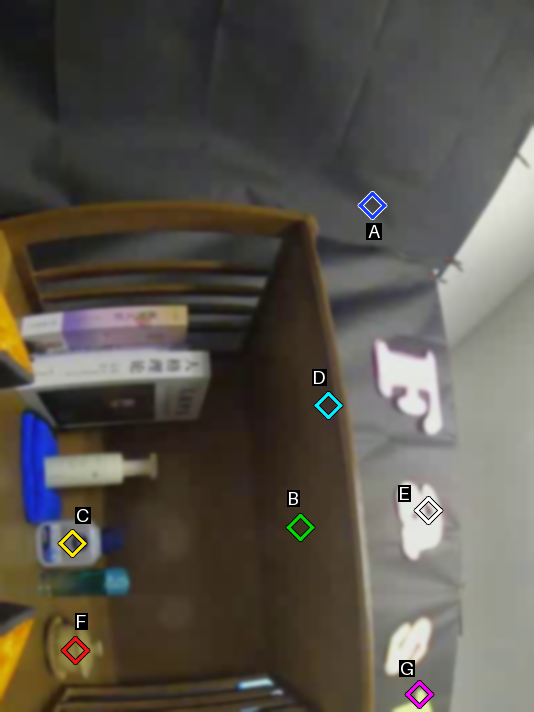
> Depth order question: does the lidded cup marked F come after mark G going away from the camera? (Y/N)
N
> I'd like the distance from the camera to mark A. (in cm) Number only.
126.9
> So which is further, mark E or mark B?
mark E
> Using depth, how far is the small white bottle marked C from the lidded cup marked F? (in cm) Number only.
13.8
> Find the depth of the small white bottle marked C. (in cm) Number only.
46.3
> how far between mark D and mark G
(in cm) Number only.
162.7
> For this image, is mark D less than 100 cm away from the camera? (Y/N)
Y
